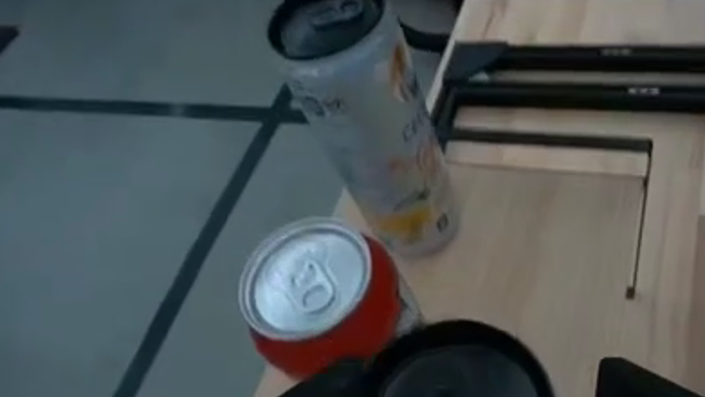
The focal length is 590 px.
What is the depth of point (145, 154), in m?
2.12
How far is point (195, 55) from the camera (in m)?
2.40
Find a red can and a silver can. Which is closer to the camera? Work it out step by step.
Red can: pixel (327, 300), depth ≈ 21.6 cm
Silver can: pixel (334, 27), depth ≈ 24.5 cm
Depths: 21.6 < 24.5
Closer: red can
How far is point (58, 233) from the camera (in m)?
2.01
